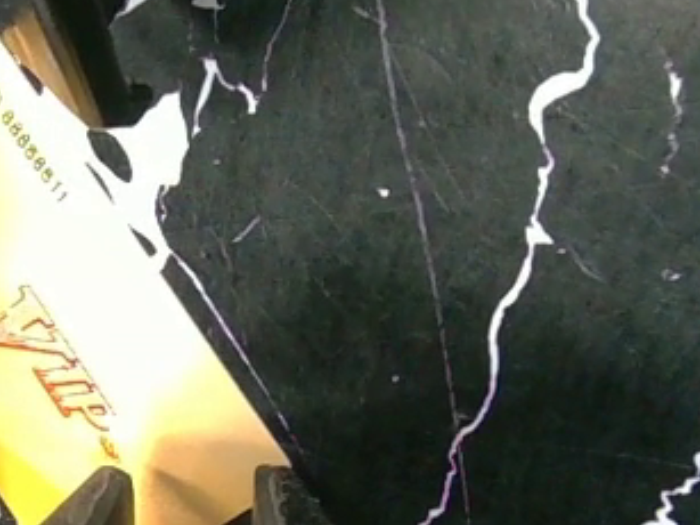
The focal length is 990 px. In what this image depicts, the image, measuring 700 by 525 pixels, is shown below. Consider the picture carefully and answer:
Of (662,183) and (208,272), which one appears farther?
(208,272)

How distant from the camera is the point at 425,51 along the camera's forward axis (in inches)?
5.02

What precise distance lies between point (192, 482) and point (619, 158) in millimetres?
81

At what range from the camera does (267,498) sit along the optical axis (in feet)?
0.409

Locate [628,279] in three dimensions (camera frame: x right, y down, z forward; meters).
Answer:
(0.033, 0.002, 0.123)

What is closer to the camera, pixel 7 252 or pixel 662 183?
pixel 662 183

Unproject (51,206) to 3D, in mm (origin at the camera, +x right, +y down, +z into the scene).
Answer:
(-48, -9, 156)

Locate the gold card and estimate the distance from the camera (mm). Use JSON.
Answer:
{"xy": [46, 336], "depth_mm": 161}

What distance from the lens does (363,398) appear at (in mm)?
140

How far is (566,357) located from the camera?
5.03 inches

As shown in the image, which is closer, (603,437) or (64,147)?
(603,437)

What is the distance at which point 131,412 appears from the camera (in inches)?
6.18

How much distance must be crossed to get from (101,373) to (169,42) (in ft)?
0.177

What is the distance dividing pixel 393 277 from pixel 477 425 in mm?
23

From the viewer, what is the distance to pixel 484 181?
12.8 centimetres

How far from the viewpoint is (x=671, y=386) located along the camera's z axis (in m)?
0.123

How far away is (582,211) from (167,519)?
0.273 ft

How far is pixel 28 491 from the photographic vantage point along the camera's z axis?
0.170m
